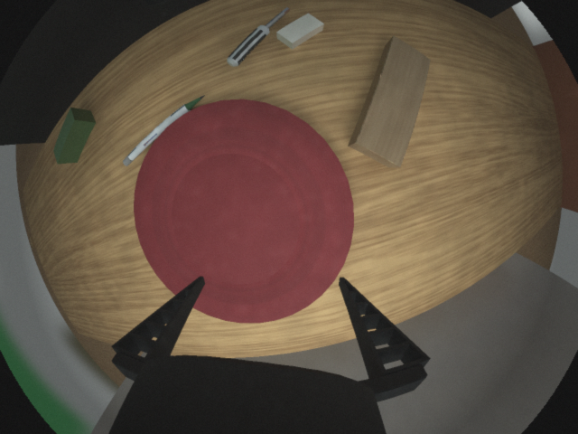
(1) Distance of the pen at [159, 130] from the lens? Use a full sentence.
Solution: The scene depth at the pen at [159, 130] is 17.9cm.
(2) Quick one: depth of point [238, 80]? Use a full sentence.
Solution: In this image, the depth of point [238, 80] is roughly 17.6cm.
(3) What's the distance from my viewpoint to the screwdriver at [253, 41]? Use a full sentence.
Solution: The z-distance from the camera to the screwdriver at [253, 41] is 15.2cm.
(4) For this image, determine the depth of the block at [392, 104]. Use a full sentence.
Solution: The depth of the block at [392, 104] is 15.4cm.
